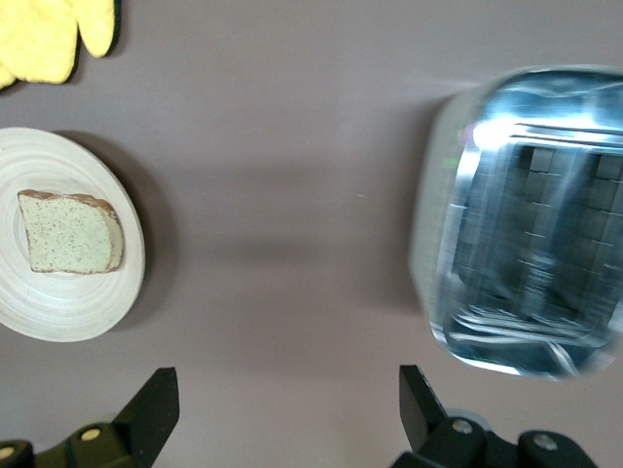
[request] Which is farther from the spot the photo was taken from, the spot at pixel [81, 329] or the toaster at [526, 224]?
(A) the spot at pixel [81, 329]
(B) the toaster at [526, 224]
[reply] A
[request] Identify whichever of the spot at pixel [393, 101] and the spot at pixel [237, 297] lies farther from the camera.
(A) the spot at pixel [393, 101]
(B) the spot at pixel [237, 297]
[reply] B
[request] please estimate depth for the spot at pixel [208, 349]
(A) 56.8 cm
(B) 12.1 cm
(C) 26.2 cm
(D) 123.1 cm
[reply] A
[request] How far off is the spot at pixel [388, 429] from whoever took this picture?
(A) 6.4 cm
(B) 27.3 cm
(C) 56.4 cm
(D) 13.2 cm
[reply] C
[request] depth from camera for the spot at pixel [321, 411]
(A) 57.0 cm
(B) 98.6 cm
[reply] A
